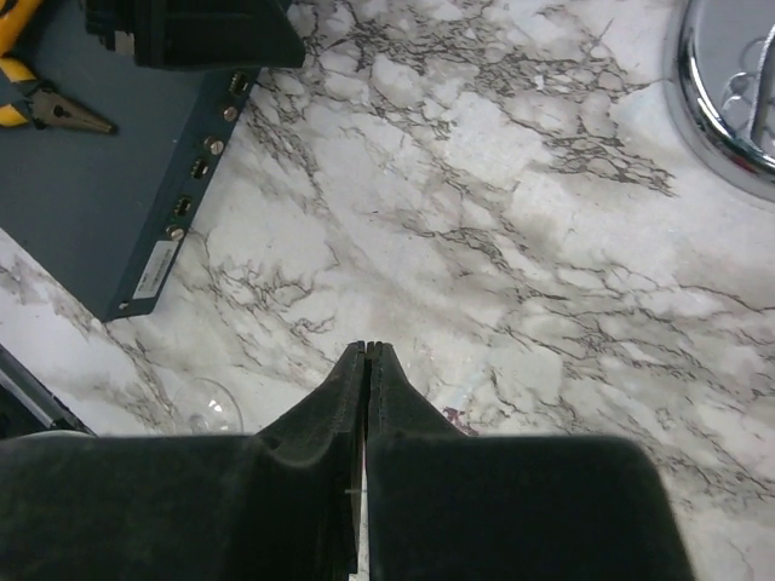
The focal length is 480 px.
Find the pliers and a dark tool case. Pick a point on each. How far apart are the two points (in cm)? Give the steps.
Pliers: at (39, 105), depth ~ 32.3 cm
Dark tool case: at (98, 206), depth ~ 32.4 cm
Gap in the image plane ~ 8.0 cm
Depth gap = 32.4 - 32.3 = 0.1 cm
Distance = sqrt(gap in the image plane**2 + depth gap**2) = sqrt(8.0**2 + 0.1**2) = 8.0 cm
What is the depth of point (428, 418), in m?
0.088
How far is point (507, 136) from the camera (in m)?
0.266
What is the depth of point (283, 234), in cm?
32.4
